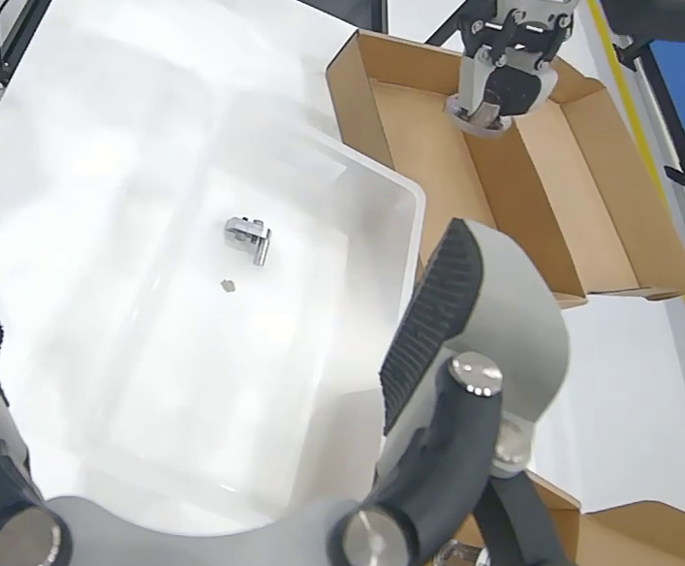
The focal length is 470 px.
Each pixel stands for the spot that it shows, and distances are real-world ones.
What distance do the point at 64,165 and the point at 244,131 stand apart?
0.576 feet

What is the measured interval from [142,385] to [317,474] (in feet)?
0.52

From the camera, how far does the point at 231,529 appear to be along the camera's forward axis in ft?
1.17

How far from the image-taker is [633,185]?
672mm

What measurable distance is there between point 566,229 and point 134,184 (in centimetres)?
50.1

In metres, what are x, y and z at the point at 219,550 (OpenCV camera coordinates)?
(-0.015, 0.033, 0.061)

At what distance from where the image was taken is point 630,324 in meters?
1.80

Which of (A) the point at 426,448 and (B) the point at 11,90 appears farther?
(B) the point at 11,90

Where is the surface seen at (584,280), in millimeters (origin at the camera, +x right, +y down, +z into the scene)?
(268, -5, 600)

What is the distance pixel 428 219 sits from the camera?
0.55 metres

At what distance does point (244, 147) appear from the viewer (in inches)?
17.28

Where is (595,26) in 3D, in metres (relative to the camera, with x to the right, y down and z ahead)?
(1.246, -1.240, 2.354)

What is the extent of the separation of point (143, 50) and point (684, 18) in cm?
41.7

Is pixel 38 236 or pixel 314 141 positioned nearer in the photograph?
pixel 38 236

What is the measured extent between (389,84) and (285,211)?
0.25 m

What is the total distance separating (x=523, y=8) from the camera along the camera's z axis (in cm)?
33.8

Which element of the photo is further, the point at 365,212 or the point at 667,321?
the point at 667,321

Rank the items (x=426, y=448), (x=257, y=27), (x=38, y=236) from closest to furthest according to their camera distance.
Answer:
1. (x=426, y=448)
2. (x=38, y=236)
3. (x=257, y=27)

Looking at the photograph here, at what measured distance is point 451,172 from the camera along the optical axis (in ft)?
1.93

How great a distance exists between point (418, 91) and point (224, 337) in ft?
1.34

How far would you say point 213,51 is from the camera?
44.8 centimetres

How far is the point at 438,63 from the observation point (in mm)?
579

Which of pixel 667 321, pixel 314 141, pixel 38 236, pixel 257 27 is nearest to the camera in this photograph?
pixel 38 236
